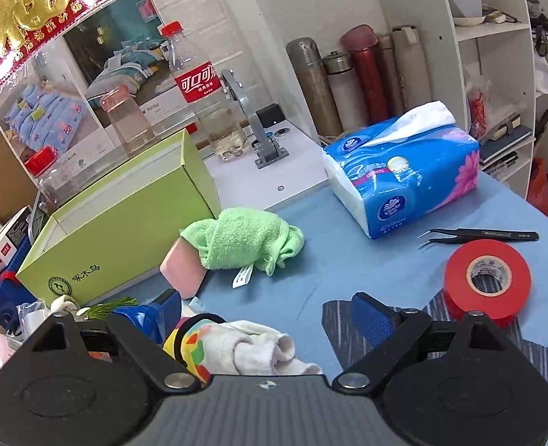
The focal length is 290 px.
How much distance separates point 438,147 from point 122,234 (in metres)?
0.324

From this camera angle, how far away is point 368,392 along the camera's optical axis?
5.3 centimetres

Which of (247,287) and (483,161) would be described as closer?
(247,287)

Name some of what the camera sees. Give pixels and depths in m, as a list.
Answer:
- blue tissue pack [403,166]: 0.224 m
- green box [119,220]: 0.284 m
- pink sponge [184,271]: 0.280 m
- green towel [244,241]: 0.262 m

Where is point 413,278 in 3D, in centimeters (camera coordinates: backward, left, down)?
(-20.9, -10.8, 4.3)

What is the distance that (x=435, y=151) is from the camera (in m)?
0.222

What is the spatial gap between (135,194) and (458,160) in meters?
0.303

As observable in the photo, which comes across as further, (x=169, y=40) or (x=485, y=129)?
(x=485, y=129)

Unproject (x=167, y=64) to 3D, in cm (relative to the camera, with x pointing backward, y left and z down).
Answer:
(-46.7, 19.6, -29.3)

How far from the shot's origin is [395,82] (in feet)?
1.786

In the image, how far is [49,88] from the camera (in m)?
0.401

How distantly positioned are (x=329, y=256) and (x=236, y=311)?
9.4 centimetres

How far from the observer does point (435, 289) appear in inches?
7.66

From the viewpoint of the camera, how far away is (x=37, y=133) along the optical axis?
43.2 cm

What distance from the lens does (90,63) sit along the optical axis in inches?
16.23

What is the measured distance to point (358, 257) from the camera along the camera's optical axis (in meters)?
0.247

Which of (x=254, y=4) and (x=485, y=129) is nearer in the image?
(x=254, y=4)

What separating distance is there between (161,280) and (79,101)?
396 millimetres
